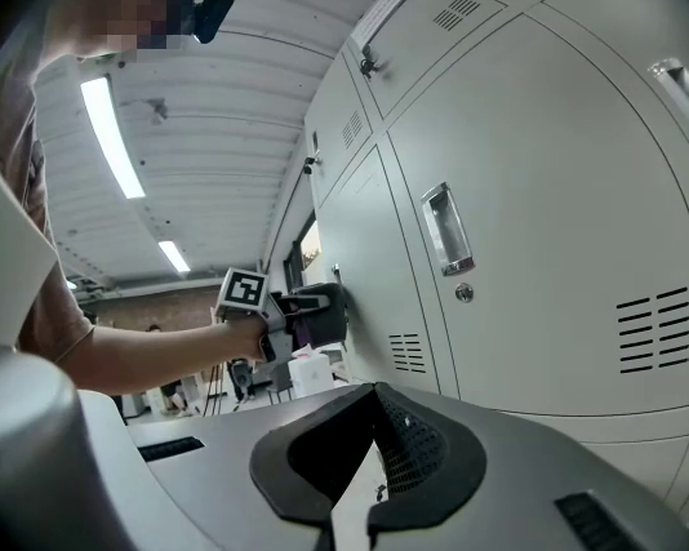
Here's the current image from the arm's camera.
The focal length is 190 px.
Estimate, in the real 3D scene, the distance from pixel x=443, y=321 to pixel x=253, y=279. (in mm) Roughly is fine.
284 millimetres.
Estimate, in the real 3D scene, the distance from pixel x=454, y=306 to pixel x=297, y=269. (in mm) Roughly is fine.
3456 millimetres.
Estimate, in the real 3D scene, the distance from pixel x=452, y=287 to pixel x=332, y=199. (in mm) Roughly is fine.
360 millimetres.
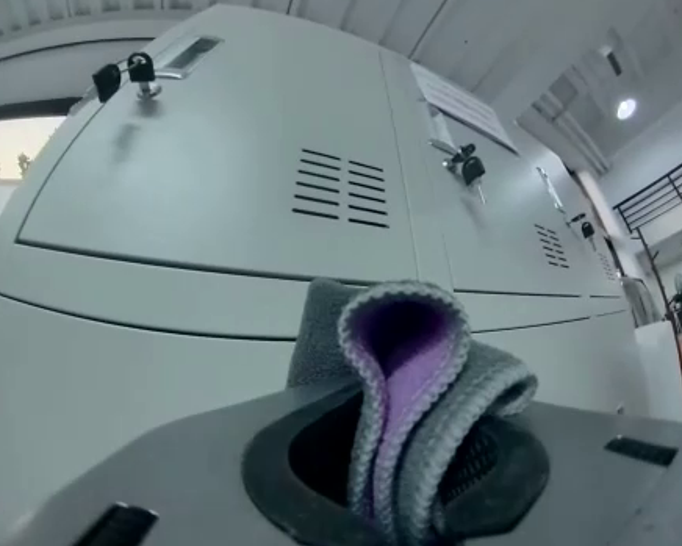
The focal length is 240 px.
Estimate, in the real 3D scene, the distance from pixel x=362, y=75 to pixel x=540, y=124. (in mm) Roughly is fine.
4853 millimetres.
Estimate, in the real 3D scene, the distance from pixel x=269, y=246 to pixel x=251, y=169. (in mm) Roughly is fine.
57 millimetres.
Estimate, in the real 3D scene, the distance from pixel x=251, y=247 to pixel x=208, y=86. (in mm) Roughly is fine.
163 millimetres.
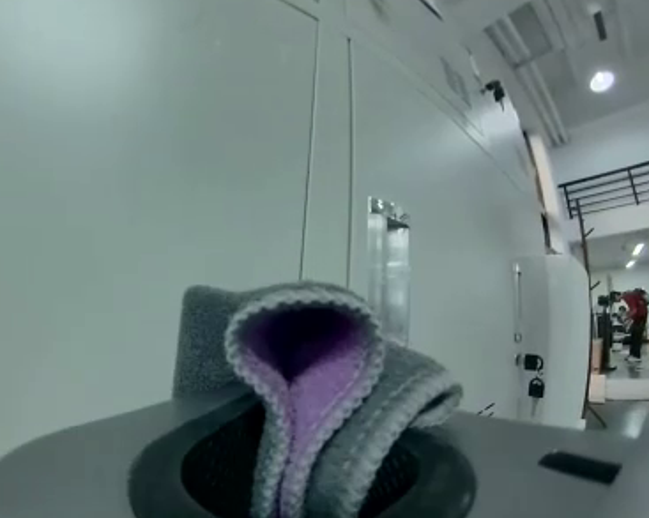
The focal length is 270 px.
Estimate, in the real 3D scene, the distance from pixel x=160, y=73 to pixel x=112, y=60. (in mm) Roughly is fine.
24 millimetres.
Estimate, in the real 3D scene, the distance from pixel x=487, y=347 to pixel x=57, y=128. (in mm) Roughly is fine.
369 millimetres.
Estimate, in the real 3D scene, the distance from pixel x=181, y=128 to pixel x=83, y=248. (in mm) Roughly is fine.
66 millimetres.
